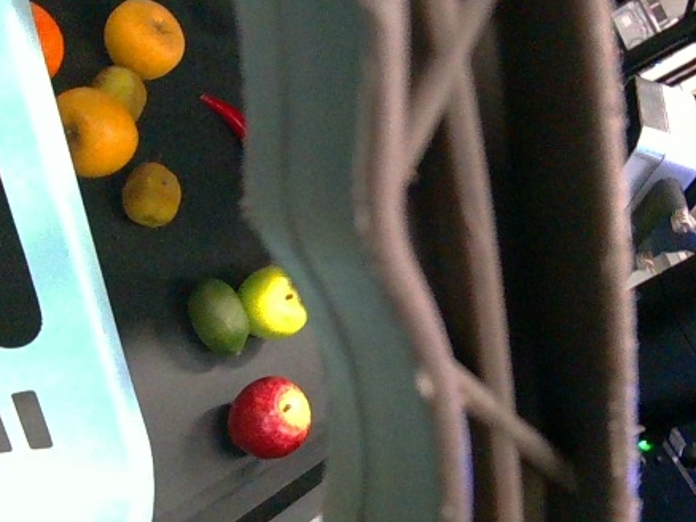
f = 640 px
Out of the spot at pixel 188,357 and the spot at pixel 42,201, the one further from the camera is the spot at pixel 188,357.
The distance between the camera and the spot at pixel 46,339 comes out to 208mm.
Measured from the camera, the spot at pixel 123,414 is 216mm away.
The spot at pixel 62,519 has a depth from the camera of 215mm.
